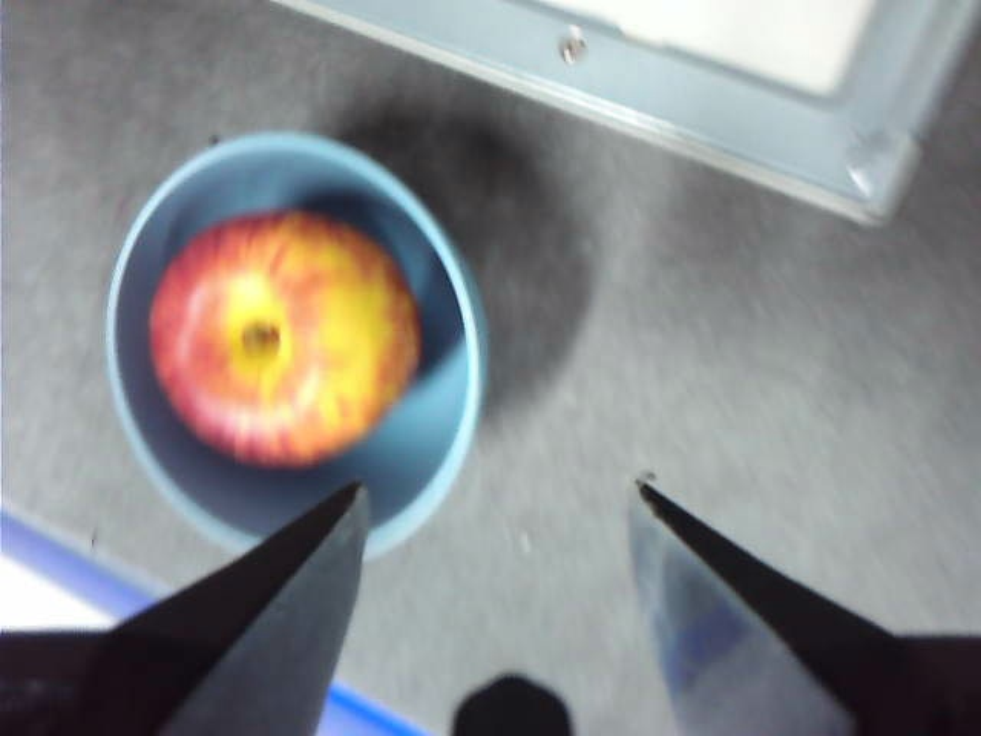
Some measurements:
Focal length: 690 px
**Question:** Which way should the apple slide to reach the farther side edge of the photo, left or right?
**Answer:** right

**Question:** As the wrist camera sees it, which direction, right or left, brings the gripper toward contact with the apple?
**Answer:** left

